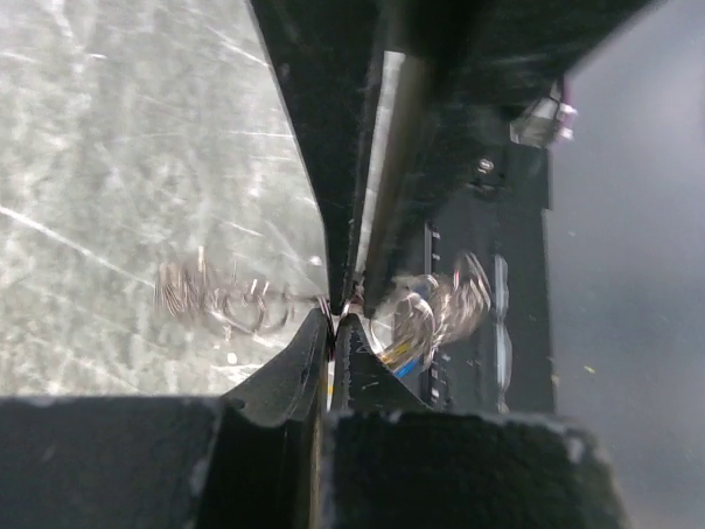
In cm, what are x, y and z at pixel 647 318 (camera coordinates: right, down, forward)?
(29.5, 5.4, 45.0)

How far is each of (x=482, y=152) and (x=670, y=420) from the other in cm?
47.7

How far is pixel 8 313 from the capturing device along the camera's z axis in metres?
0.344

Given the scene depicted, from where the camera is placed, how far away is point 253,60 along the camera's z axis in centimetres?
43.1

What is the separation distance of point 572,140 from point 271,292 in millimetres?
351

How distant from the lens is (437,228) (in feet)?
1.401

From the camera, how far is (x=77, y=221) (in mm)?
368

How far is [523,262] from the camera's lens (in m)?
0.435

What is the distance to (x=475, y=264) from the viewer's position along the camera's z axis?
425mm

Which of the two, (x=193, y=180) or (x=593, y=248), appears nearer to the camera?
(x=193, y=180)

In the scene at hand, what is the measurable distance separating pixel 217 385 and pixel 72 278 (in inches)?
5.59

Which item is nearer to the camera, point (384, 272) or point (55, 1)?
point (384, 272)

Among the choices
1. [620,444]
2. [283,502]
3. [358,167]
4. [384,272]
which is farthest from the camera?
[620,444]

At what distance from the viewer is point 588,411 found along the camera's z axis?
416 millimetres

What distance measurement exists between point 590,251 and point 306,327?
41.3cm

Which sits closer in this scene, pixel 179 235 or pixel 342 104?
pixel 342 104

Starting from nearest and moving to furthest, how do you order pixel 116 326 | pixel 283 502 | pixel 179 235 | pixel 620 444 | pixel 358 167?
pixel 283 502 < pixel 358 167 < pixel 116 326 < pixel 179 235 < pixel 620 444

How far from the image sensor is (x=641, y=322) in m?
0.448

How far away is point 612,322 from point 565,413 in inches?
4.07

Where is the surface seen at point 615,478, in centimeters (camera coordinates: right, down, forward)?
(23.9, 19.4, 40.8)

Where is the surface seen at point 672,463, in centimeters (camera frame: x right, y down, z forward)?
(30.2, 18.7, 42.2)

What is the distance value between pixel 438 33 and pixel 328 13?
0.017m

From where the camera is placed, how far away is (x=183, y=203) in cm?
38.8
